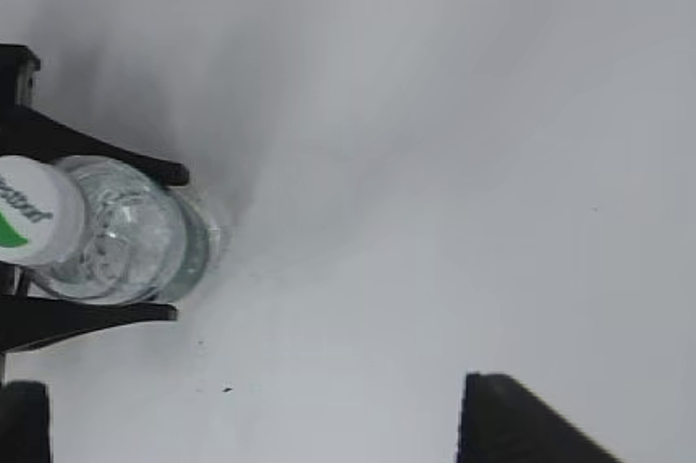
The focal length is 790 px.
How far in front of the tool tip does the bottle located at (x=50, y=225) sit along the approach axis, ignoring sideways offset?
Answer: Around 5 inches
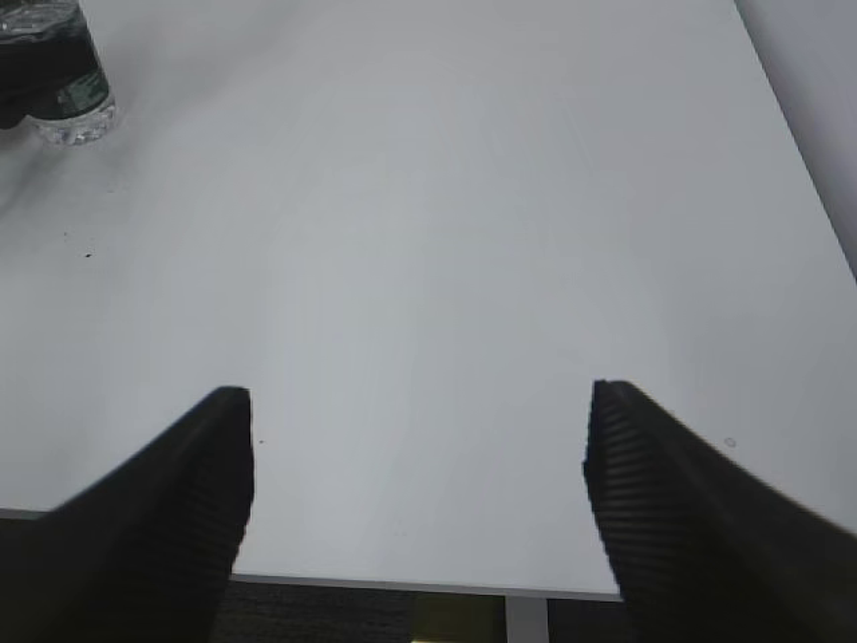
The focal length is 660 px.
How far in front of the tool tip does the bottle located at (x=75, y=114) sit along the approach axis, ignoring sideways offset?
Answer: Around 15 inches
